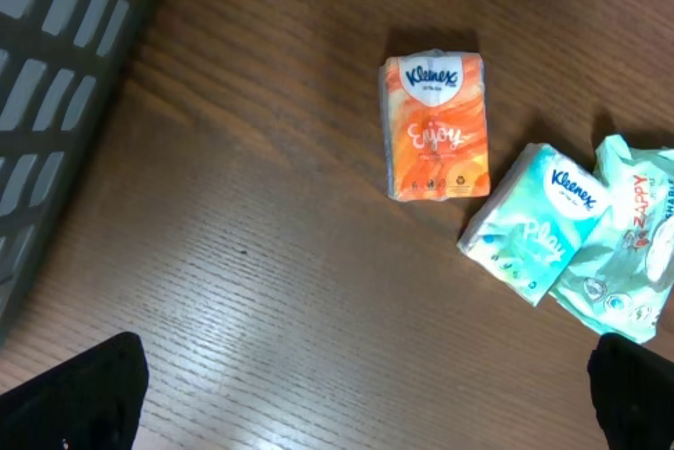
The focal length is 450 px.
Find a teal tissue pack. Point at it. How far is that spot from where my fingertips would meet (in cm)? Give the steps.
Where the fingertips would meet: at (359, 361), depth ≈ 9.5 cm
Teal tissue pack: at (531, 221), depth ≈ 23.9 cm
Forward = object depth − fingertip depth = 23.9 − 9.5 = 14.4 cm
Right of the fingertips ≈ 9.0 cm
Down from the fingertips ≈ -2.3 cm
Total distance = √(forward² + right² + down²) = √(14.4² + 9.0² + (-2.3)²) = 17.1 cm
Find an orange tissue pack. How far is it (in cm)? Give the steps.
Pixel: (434, 127)
Edges: (430, 50), (439, 200)
Size in the image = √((439 − 430)² + (200 − 50)²) = 150 px
True size ≈ 7.7 cm
Depth = focal length × true size ÷ size in the image = 450 × 7.7 ÷ 150 = 23.1 cm
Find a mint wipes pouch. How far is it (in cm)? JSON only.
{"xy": [638, 234], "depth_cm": 24.3}
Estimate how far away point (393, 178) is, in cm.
23.4
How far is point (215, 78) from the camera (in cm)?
24.7
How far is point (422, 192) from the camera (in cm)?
23.3
